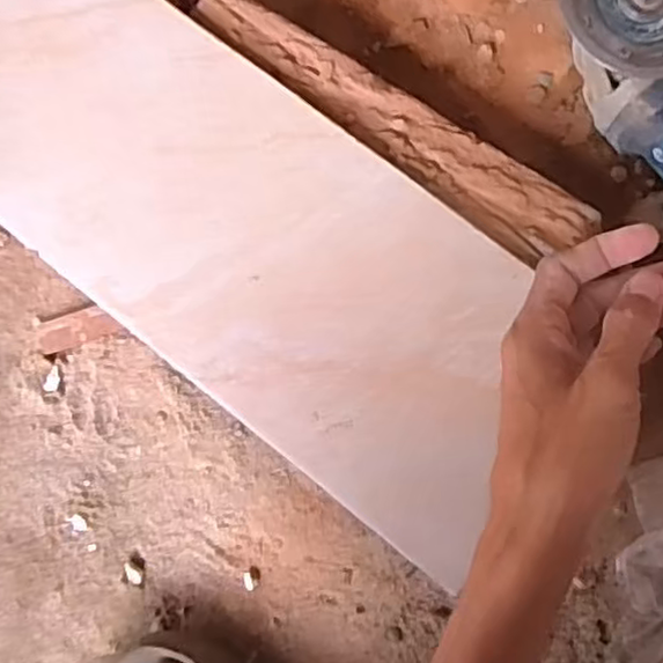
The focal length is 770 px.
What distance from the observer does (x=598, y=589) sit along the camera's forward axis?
20.61 inches

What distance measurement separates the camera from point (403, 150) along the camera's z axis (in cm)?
49.7

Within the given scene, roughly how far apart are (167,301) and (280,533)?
0.643ft

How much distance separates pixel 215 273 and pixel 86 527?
9.86 inches

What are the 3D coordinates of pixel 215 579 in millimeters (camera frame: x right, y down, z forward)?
(-80, 185, 605)

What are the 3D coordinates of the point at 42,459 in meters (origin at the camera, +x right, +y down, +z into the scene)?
(-0.218, 0.099, 0.651)

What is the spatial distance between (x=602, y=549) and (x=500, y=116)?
320mm

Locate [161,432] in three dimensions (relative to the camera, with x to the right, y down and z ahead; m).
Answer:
(-0.124, 0.076, 0.623)

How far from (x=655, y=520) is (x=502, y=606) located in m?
0.249

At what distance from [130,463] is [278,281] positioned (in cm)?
21.8

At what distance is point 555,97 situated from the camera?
529 millimetres

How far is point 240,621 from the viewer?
0.595m

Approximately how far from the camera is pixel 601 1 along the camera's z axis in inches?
16.88

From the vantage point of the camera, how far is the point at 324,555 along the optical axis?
22.61 inches

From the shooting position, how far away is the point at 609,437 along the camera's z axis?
31.8 centimetres

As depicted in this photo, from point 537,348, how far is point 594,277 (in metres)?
0.062

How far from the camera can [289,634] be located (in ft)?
1.926

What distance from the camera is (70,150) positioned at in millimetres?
544
